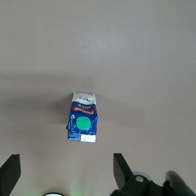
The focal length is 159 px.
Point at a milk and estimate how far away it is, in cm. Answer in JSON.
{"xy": [82, 118], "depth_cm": 38.0}
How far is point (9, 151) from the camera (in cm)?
63.3
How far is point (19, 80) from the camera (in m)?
0.56
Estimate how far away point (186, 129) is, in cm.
59.8
